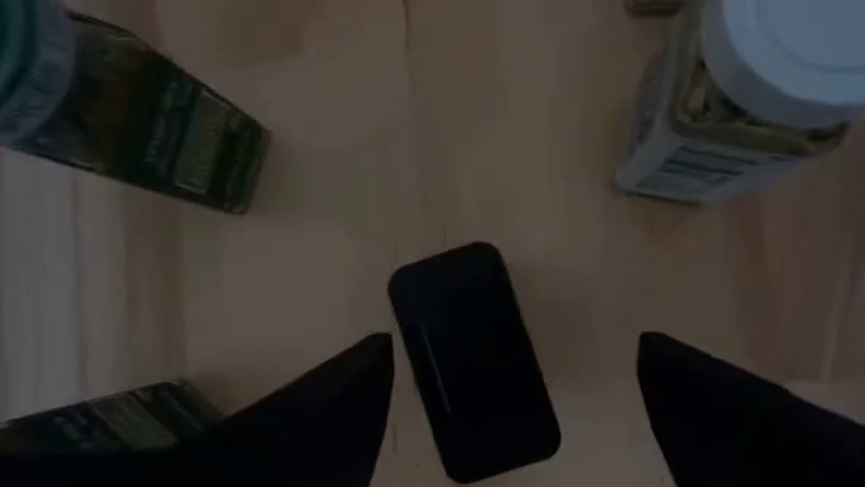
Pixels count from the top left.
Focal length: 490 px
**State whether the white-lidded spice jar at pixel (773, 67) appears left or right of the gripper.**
Right!

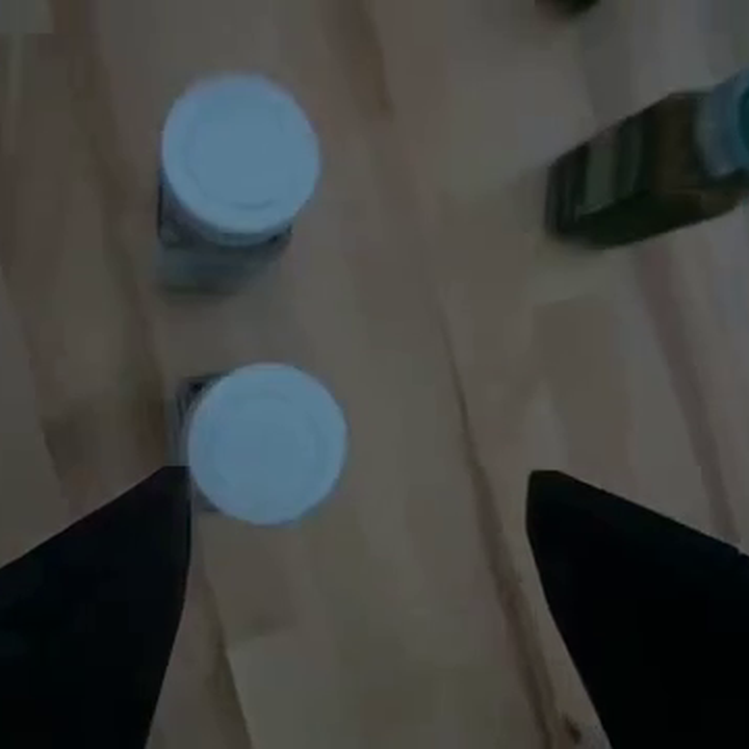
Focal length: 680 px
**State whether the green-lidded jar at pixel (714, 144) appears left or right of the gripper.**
Right!

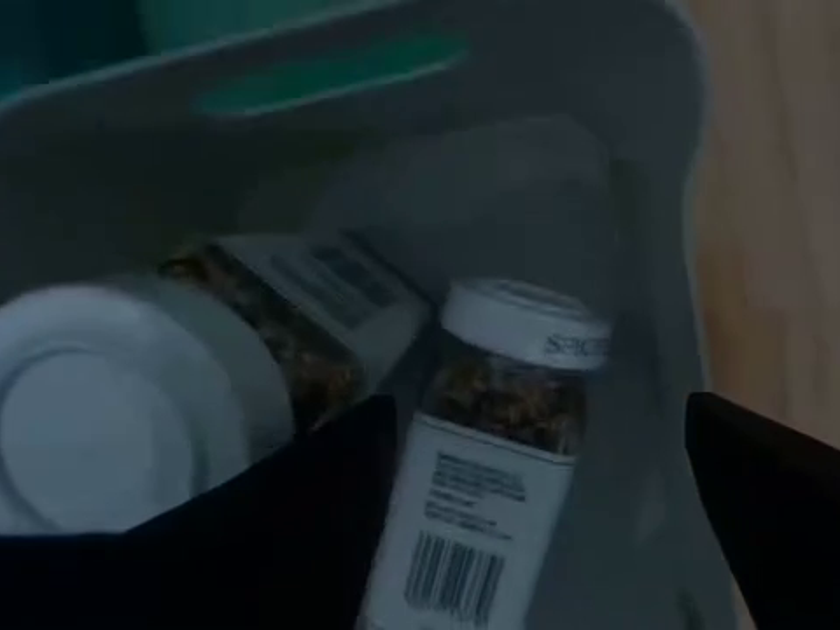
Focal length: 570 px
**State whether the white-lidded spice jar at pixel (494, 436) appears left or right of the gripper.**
Left!

